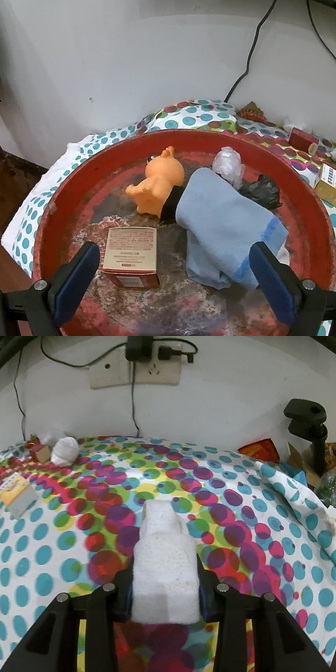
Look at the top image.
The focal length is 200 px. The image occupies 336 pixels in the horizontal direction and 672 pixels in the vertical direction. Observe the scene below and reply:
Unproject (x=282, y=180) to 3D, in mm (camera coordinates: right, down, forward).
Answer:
(159, 14, 239)

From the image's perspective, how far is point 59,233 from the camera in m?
0.194

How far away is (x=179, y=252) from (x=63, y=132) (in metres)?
0.850

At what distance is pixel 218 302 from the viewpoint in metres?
0.143

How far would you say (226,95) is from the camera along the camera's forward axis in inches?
16.87

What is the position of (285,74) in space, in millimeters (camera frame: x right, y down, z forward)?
(247, -208, 330)

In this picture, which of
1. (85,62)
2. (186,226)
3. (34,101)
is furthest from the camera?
(34,101)

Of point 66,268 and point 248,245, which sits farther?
point 248,245

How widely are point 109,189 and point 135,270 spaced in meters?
0.151

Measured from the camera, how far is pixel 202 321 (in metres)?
0.130

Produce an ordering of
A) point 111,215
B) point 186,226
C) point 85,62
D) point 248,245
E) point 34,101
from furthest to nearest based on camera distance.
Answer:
1. point 34,101
2. point 85,62
3. point 111,215
4. point 186,226
5. point 248,245

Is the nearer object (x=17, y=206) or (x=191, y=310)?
(x=191, y=310)

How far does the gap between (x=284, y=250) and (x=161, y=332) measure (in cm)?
13.3

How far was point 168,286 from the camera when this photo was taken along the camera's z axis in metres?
0.160

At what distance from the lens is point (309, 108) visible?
1.120 ft

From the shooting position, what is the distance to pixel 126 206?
24.0cm

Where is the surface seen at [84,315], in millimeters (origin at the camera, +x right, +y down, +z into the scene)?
(-82, 137, 133)

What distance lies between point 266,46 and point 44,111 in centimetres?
93.4

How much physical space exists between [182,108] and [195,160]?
157 mm

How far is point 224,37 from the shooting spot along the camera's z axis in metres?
0.341

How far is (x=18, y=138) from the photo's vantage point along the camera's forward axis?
114.9 centimetres

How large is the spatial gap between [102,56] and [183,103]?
1.003 ft

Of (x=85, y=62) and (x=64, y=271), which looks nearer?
(x=64, y=271)
